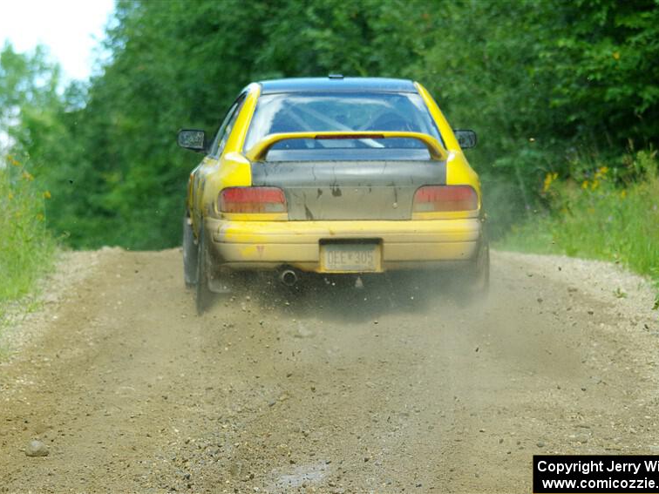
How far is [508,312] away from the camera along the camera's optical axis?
18.0m

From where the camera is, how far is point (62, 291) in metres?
22.6

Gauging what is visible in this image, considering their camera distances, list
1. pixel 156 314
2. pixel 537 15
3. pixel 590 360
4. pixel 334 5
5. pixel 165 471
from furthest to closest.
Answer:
pixel 334 5 > pixel 537 15 > pixel 156 314 > pixel 590 360 > pixel 165 471

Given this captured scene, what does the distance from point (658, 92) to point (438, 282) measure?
48.6ft

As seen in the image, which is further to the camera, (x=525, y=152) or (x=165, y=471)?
(x=525, y=152)

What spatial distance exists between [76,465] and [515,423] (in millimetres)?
2376

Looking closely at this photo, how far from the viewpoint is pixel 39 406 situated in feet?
47.6

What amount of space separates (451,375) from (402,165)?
2.26 metres

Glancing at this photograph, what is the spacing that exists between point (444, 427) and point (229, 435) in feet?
3.86

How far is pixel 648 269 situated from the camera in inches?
889

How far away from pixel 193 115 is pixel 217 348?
49.8 metres

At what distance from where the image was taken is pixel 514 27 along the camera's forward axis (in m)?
40.3

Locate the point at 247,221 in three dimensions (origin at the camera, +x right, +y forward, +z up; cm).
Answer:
(-58, 1625, 18)

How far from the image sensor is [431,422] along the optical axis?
12.6 m

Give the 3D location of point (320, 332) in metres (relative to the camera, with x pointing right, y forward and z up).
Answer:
(-0.07, 16.64, -0.61)

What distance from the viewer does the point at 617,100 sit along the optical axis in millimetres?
32886

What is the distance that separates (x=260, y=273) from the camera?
670 inches

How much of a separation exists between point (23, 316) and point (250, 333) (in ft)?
13.0

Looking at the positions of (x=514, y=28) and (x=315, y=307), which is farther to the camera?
(x=514, y=28)

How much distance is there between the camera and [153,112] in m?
73.7

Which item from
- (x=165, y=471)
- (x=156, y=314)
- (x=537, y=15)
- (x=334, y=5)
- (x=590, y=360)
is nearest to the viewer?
(x=165, y=471)

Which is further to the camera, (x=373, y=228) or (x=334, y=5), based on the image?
(x=334, y=5)

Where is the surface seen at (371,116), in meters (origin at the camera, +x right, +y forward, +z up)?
(0.33, 17.92, 1.01)
